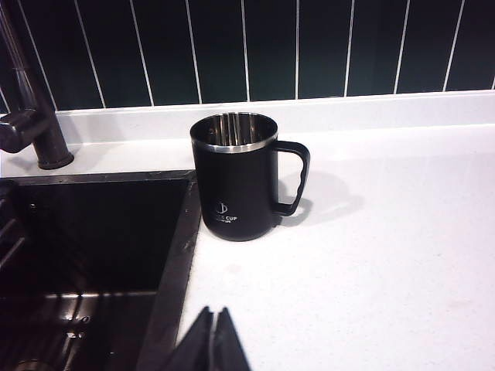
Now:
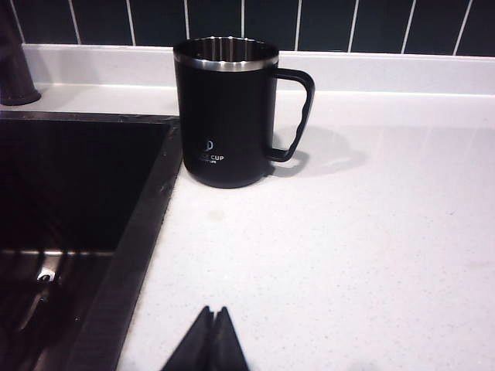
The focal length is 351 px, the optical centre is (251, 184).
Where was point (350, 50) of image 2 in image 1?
[346, 95]
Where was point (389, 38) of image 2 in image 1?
[381, 82]
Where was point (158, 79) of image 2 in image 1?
[176, 133]
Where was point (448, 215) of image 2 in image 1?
[435, 256]
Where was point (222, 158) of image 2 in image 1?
[235, 218]
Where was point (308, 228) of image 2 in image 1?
[312, 277]
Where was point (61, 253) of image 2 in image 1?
[98, 295]
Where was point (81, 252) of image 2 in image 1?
[115, 293]
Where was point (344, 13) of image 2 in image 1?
[338, 64]
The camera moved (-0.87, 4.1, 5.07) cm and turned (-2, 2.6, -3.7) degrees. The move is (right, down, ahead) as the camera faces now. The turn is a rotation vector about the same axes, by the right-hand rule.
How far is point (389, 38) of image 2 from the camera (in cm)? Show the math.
In image 1: (381, 82)
Lens distortion: small
Corrected for the turn = (381, 82) rotated by (2, -2.6, 3.7) degrees = (371, 78)
Shift in y = 78 − 38 = 40 px
Pixels from centre = 78 − 184 = -106 px
Depth = (focal length × move down − pixels from centre × move ahead) ÷ shift = (351 × 4.1 − (-106) × 5.07) ÷ 40 = (1439.1 − (-537.42)) ÷ 40 = 1976.52 ÷ 40 = 49.4 cm
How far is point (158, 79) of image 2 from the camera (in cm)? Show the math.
In image 1: (176, 133)
Lens distortion: small
Corrected for the turn = (176, 133) rotated by (2, -2.6, 3.7) degrees = (163, 114)
Shift in y = 114 − 79 = 35 px
Pixels from centre = 114 − 184 = -70 px
Depth = (focal length × move down − pixels from centre × move ahead) ÷ shift = (351 × 4.1 − (-70) × 5.07) ÷ 35 = (1439.1 − (-354.9)) ÷ 35 = 1794 ÷ 35 = 51.3 cm
